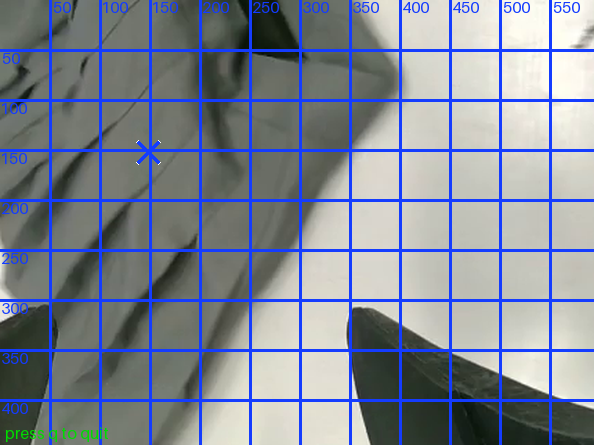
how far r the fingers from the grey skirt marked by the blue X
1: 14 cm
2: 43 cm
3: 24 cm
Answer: 3: 24 cm
